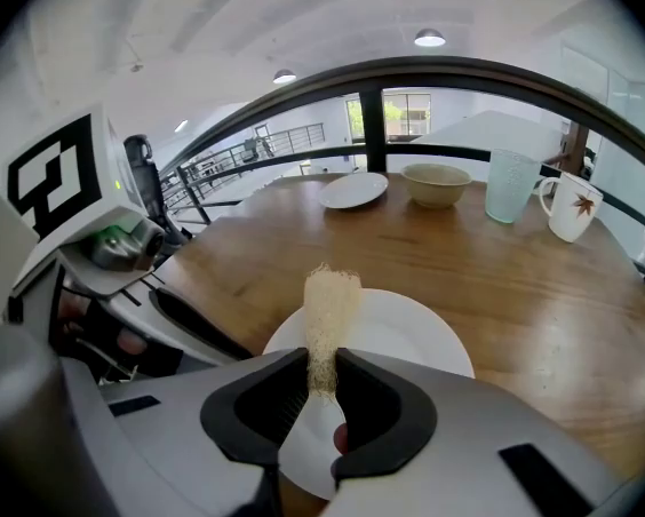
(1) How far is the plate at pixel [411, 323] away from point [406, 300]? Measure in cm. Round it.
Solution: 2
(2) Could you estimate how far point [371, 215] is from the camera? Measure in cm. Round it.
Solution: 27
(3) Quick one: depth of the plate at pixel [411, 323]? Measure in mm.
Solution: 122
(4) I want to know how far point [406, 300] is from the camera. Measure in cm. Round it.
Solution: 13
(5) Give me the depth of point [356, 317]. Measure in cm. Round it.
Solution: 14
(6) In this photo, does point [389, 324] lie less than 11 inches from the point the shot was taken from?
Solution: yes
